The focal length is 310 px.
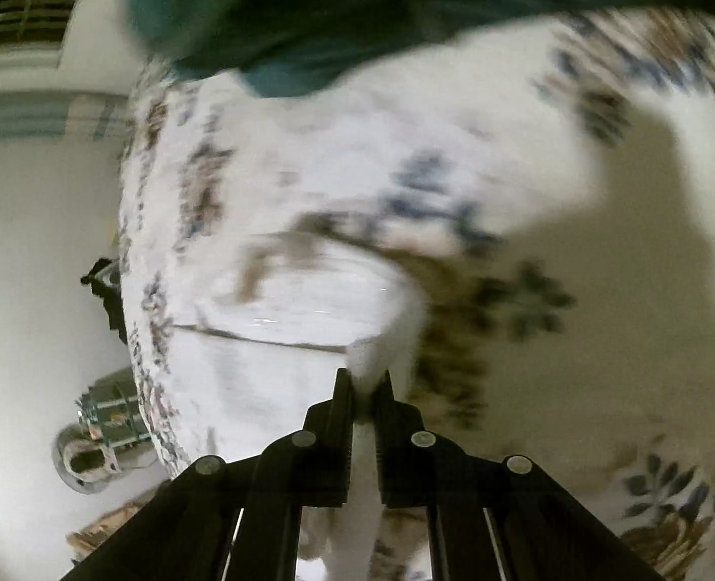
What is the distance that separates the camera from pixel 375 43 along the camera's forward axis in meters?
0.206

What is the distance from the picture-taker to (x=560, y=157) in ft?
0.535

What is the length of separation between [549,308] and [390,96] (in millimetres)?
215

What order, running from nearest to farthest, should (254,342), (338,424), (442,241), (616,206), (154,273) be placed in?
(338,424), (616,206), (442,241), (254,342), (154,273)

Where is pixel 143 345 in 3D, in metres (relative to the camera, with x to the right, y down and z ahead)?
(-0.609, 0.151, 0.722)

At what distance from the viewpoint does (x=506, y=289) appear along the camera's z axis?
0.198 m

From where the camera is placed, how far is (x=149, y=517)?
1.76 inches

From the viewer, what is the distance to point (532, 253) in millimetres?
185

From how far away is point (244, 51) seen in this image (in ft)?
0.591

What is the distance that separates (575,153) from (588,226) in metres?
0.051

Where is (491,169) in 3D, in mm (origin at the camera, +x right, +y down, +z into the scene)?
(95, -87, 195)

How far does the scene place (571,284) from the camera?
0.170 metres

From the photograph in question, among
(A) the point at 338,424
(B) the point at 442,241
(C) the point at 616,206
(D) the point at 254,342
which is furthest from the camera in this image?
(D) the point at 254,342

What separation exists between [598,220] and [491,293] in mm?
93

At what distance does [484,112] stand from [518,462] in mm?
224

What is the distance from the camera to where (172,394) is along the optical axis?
23.77 inches

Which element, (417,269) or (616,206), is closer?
(616,206)

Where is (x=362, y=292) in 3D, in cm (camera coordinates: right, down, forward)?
(0.4, 0.2, 26.5)

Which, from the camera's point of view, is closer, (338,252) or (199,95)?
(338,252)

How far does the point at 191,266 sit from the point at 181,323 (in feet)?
0.402

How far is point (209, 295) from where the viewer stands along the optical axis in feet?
1.425

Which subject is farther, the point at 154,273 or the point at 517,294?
the point at 154,273

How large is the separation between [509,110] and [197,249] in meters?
0.467
